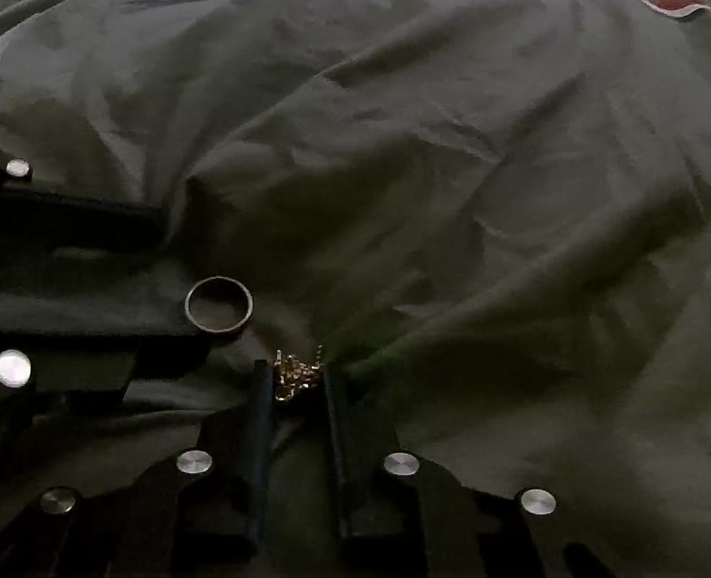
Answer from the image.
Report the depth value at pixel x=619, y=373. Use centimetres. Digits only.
9.6
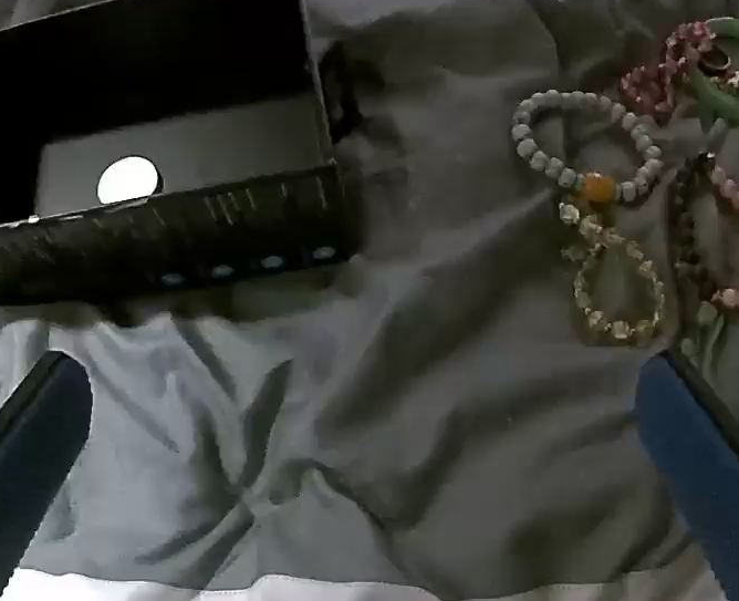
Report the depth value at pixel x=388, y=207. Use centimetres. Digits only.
27.7
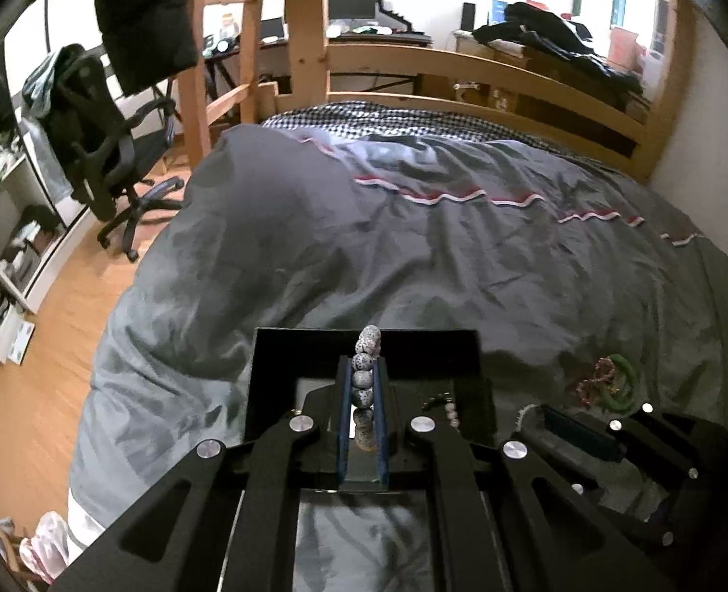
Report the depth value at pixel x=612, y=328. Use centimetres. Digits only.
27.8
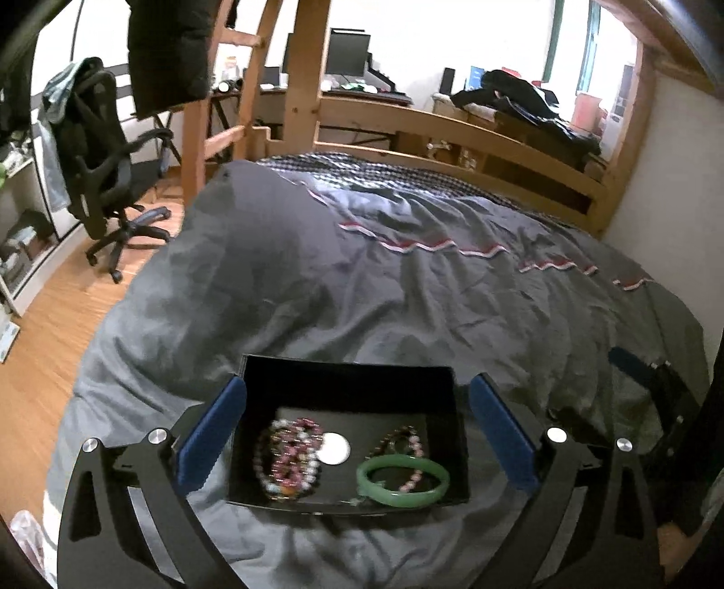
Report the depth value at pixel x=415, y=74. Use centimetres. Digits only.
134.7
